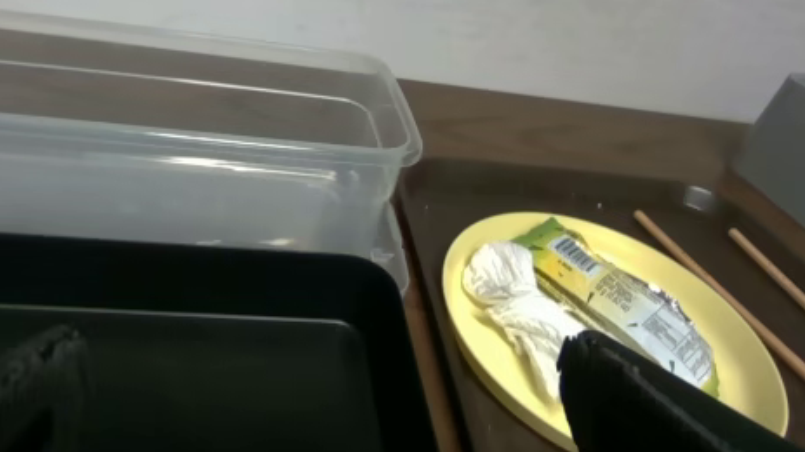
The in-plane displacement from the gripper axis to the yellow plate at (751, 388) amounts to 23 cm to the right and 17 cm down.
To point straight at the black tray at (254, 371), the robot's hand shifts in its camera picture down.
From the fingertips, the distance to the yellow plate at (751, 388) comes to 32 cm.
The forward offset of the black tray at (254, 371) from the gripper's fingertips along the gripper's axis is 13 cm.
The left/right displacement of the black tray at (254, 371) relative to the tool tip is 3 cm to the left.
